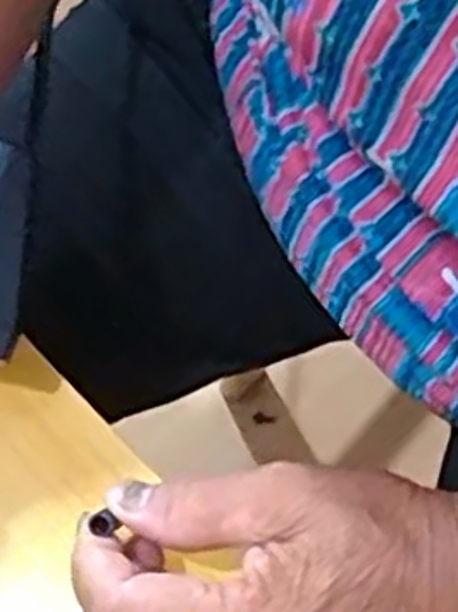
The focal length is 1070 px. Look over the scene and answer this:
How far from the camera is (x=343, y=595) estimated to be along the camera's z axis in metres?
0.302

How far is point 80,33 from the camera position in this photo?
44.4 centimetres

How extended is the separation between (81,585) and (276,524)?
61 mm

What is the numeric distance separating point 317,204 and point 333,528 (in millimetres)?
111

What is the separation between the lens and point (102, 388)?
1.529 feet

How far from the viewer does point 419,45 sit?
25.9 cm

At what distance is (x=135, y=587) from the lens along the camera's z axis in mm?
305

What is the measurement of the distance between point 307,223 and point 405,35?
0.125m

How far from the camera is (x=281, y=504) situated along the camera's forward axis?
1.045 feet

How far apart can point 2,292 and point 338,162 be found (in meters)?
0.120

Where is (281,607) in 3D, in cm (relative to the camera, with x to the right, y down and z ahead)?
(1.5, 8.5, 29.6)

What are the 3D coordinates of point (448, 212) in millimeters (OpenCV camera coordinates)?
(59, -25, 289)

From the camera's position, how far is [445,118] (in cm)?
26.8

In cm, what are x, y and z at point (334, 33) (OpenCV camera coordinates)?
(2.7, -6.7, 27.4)

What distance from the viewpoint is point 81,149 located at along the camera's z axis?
17.37 inches

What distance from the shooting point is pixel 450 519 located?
31.7 centimetres
